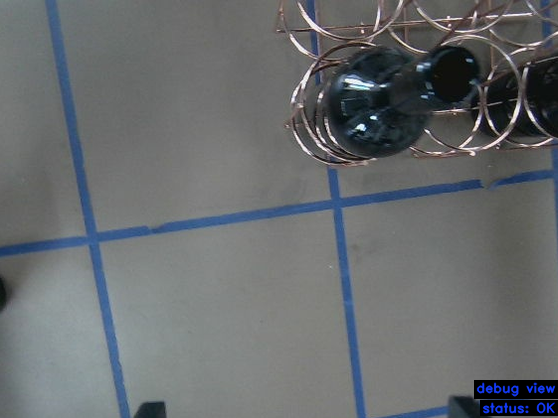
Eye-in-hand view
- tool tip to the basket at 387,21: 15.8 inches
